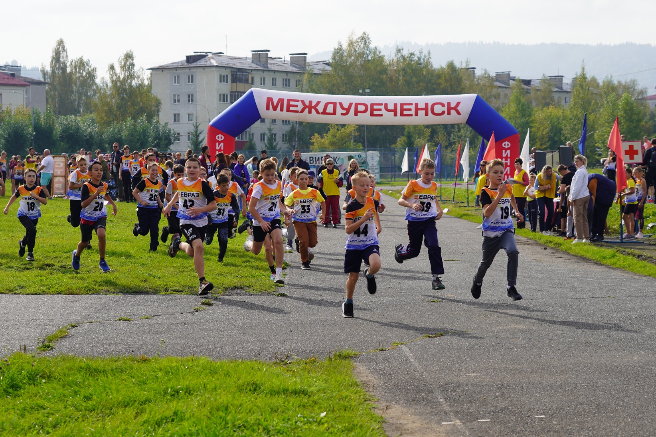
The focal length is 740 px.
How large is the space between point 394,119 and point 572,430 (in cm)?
1728

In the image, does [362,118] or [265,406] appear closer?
[265,406]

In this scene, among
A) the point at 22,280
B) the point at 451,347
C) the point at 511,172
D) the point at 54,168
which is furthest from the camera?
the point at 54,168

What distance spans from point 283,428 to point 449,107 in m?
17.5

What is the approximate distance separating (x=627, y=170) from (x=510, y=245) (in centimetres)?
1126

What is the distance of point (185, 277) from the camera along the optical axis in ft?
38.6

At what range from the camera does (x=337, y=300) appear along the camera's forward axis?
1018 centimetres

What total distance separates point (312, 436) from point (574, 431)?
1.72 m

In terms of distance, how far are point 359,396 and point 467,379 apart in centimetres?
103

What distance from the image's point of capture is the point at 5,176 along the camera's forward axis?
3709cm

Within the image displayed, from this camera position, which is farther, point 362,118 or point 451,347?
point 362,118

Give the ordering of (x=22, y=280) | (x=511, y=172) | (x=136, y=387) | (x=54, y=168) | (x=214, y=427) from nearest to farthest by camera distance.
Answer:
(x=214, y=427) < (x=136, y=387) < (x=22, y=280) < (x=511, y=172) < (x=54, y=168)

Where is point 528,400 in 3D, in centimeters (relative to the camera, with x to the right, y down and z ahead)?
(150, 136, 547)

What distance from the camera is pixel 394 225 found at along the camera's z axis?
22.9 meters

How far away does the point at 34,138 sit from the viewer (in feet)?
222

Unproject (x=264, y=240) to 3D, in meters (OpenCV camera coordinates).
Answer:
(-1.05, 0.36, 12.27)

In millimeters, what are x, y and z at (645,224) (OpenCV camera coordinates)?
(8698, 152, 20049)

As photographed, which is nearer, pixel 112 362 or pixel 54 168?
pixel 112 362

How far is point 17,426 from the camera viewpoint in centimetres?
493

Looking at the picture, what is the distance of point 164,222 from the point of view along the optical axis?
1983 centimetres

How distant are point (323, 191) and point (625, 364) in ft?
47.4

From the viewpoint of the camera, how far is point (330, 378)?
6.03 metres

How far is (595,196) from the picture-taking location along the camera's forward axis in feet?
58.0
